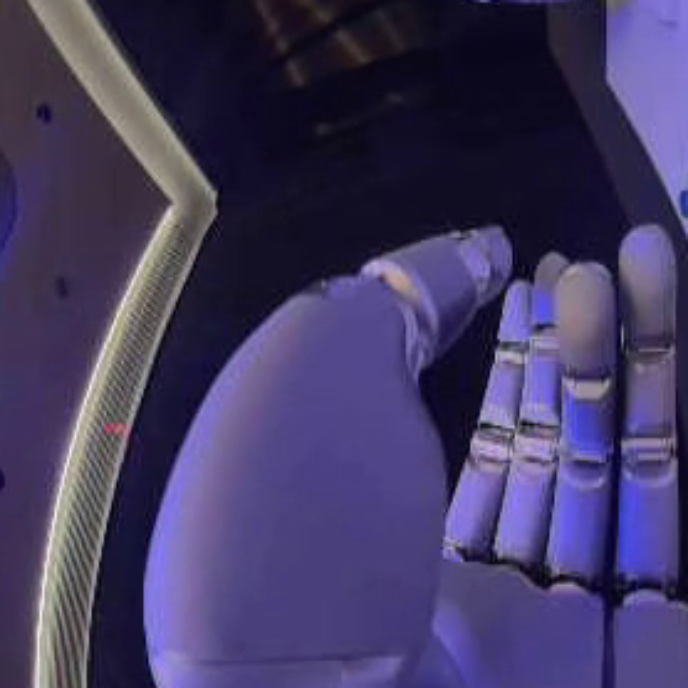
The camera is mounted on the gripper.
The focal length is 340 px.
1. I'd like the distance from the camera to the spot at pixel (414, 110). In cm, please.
Its depth is about 119.3 centimeters.
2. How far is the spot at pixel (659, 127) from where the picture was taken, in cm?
About 18.0 centimeters from the camera.
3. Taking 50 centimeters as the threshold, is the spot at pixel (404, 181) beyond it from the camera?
yes
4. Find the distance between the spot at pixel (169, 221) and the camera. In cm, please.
Depth: 152.5 centimeters.
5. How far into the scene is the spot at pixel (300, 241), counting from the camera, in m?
Estimated at 1.155 meters.
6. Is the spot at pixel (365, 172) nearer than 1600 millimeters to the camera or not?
yes
